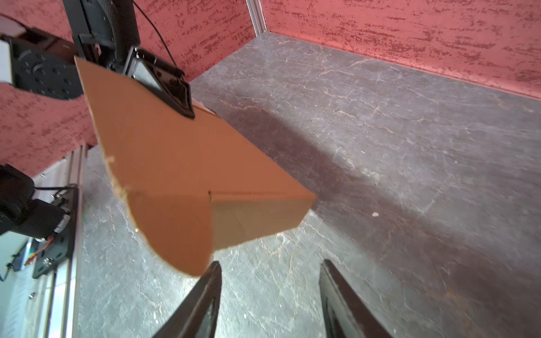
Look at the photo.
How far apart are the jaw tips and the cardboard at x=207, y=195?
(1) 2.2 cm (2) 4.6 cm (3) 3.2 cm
2
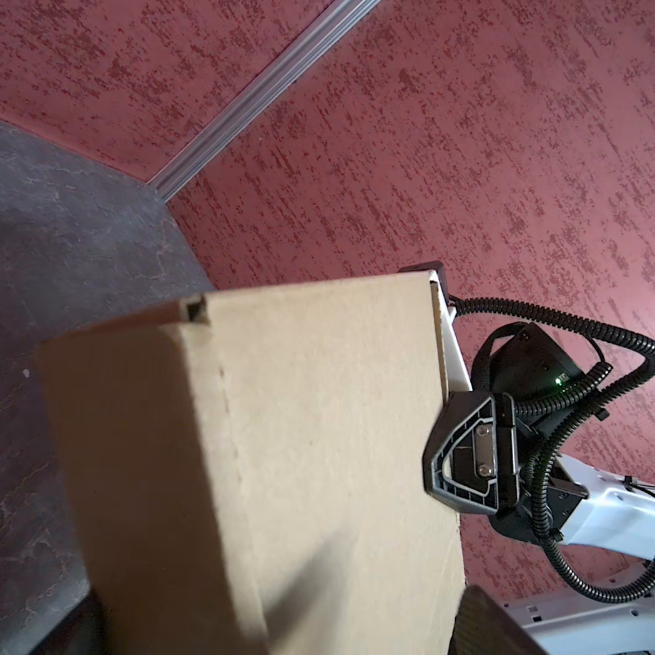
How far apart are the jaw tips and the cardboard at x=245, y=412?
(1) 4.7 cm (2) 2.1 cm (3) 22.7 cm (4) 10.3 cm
1
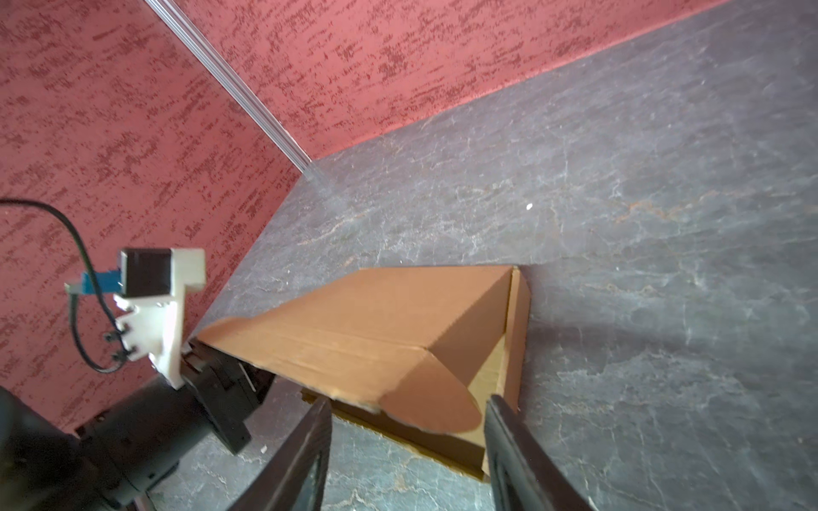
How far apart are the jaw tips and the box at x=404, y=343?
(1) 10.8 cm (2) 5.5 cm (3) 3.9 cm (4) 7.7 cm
2
